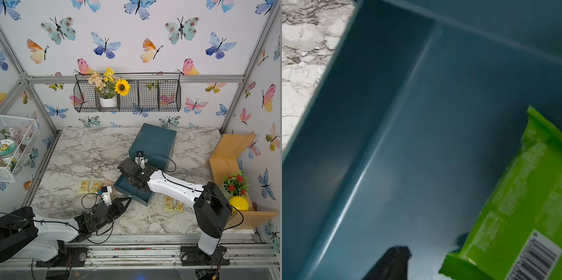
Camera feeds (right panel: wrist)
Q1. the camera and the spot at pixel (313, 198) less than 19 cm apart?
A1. Yep

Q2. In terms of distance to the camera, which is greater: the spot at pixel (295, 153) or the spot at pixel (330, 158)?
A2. The spot at pixel (330, 158)

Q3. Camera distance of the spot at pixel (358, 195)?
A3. Roughly 17.0 cm

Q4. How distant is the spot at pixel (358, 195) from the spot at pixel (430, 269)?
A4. Roughly 4.9 cm

